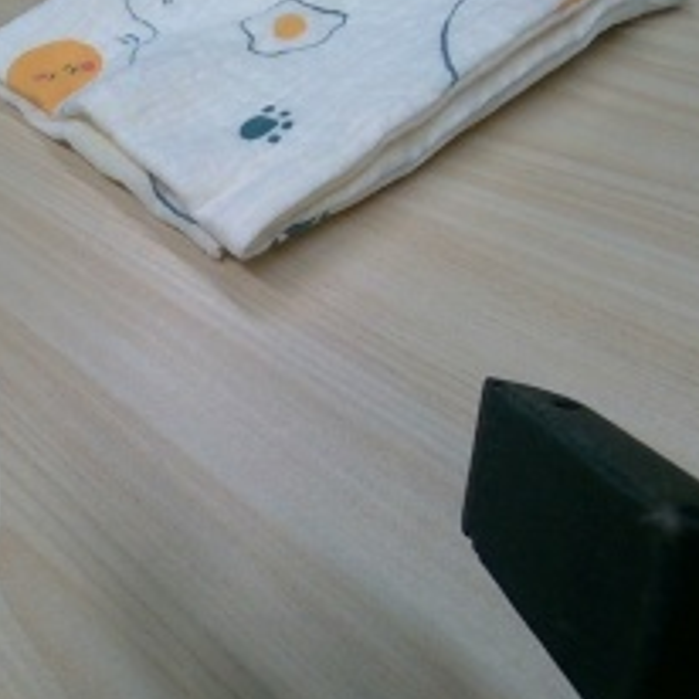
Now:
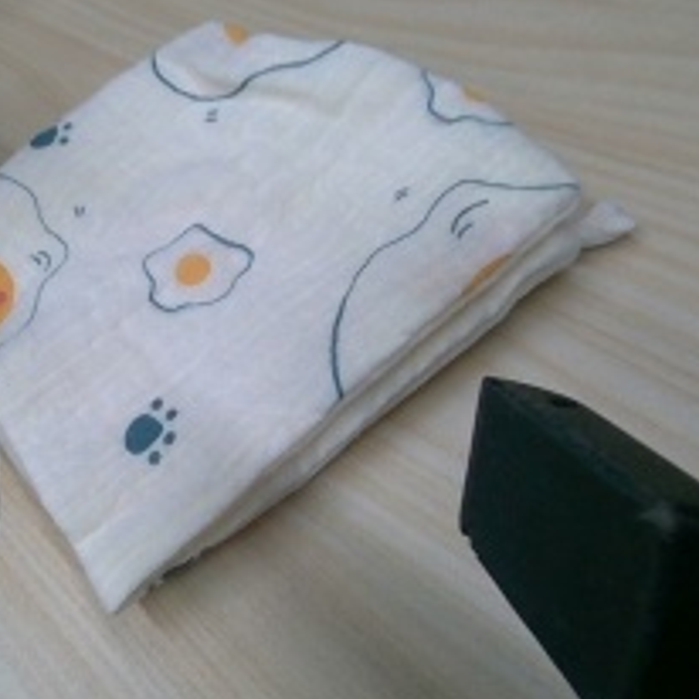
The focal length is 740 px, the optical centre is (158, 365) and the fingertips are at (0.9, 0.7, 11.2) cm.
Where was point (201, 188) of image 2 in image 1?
out of view
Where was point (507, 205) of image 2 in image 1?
out of view
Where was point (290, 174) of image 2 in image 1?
out of view
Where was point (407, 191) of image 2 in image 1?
out of view
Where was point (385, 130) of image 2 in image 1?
out of view
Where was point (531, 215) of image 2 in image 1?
out of view
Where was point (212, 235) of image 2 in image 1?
[305, 4]
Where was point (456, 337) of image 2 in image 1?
[550, 50]
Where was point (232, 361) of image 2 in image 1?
[341, 72]
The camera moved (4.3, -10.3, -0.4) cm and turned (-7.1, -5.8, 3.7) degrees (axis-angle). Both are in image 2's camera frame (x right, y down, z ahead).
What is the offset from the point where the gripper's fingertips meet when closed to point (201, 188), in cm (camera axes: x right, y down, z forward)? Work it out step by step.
In image 1: out of view, so can't triangulate
Estimated depth: about 21.2 cm
Right of the camera = (x - centre x) * depth / focal length = (201 - 158) * 21.2 / 740 = 1.2 cm
Down from the camera = (y - centre y) * depth / focal length = (188 - 365) * 21.2 / 740 = -5.1 cm
From the fingertips = (right, down, depth) - fingertips = (1.2, -5.1, 21.2) - (0.9, 0.7, 11.2) = (0.3, -5.8, 10.0) cm
Between the fingers? no
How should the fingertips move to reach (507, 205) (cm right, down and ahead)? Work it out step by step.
In image 1: out of view, so can't triangulate
Estimated depth: about 16.8 cm
Right of the camera = (x - centre x) * depth / focal length = (507 - 158) * 16.8 / 740 = 7.9 cm
Down from the camera = (y - centre y) * depth / focal length = (205 - 365) * 16.8 / 740 = -3.6 cm
From the fingertips = (right, down, depth) - fingertips = (7.9, -3.6, 16.8) - (0.9, 0.7, 11.2) = (7.0, -4.3, 5.6) cm
Between the fingers? no
